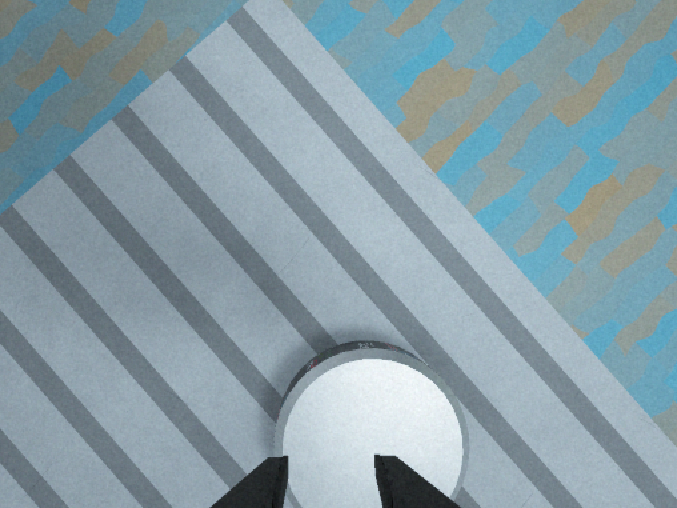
Which is further into the scene, the spot at pixel (539, 235) or the can at (359, 423)?
the spot at pixel (539, 235)
distance the spot at pixel (55, 396) and the can at (359, 423)
Give it in cm.
14.8cm
The spot at pixel (463, 350) — depth in cm?
27.9cm
